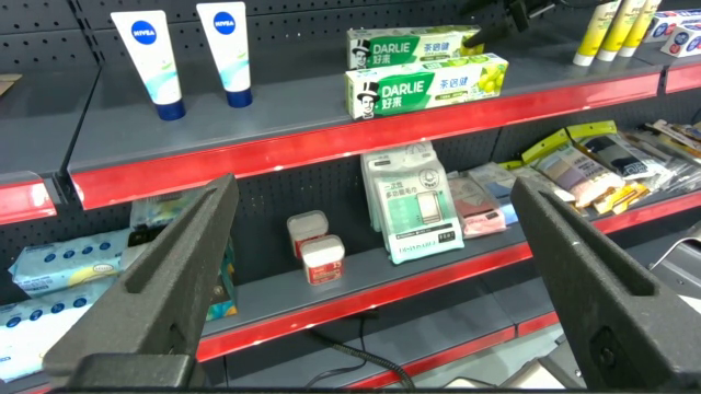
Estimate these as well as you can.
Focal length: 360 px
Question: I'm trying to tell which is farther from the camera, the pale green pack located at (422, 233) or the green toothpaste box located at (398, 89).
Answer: The pale green pack

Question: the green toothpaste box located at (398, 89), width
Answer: 0.057 meters

